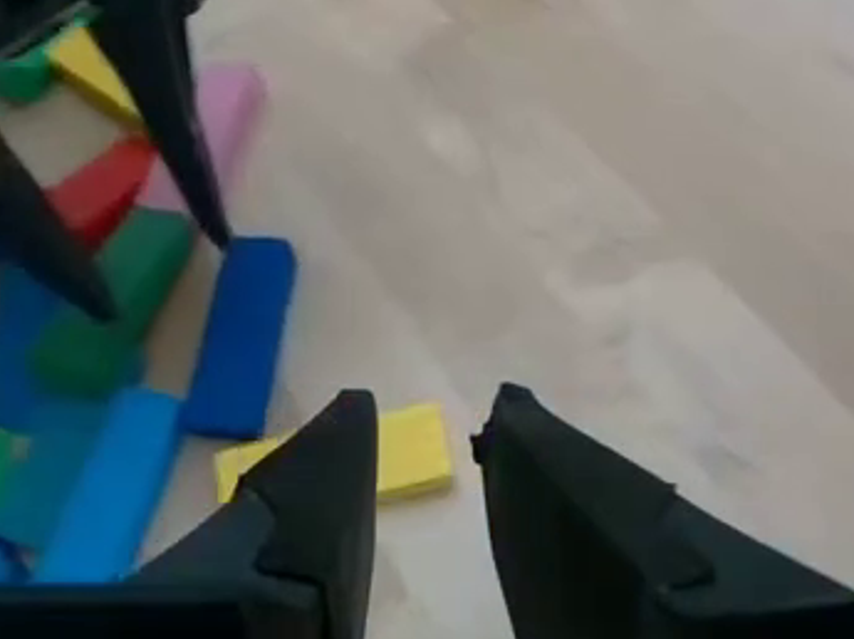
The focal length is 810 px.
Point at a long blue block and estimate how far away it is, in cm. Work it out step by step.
Location: (90, 556)
Edge pixels: (78, 477), (155, 512)
Span in the image = √((155 − 78)² + (512 − 477)²) = 85 px
Physical span ≈ 2.8 cm
Distance from the camera = focal length × physical span / span in the image = 810 × 2.8 / 85 = 26.7 cm
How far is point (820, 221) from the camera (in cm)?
26.8
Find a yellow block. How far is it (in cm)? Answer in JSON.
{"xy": [414, 447], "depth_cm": 24.3}
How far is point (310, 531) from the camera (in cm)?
6.6
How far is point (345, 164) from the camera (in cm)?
31.5
